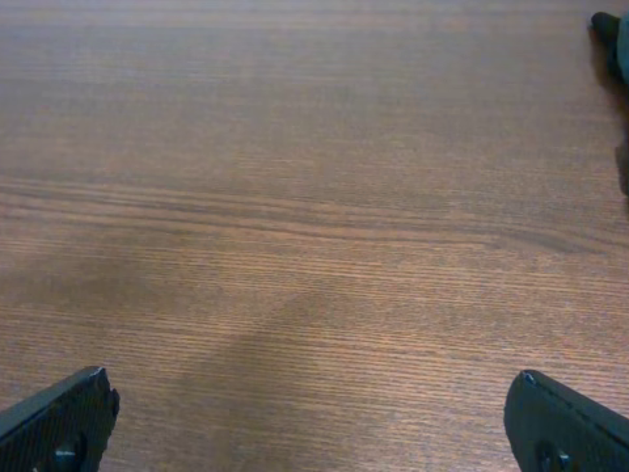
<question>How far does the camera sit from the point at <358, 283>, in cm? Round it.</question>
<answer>25</answer>
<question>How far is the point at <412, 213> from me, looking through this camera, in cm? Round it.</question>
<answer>28</answer>
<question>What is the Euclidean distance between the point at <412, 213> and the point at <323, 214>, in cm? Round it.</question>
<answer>6</answer>
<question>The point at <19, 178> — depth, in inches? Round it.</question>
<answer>12</answer>
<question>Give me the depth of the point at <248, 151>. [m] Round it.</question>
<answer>0.32</answer>
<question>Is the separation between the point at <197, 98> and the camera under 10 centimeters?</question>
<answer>No.</answer>
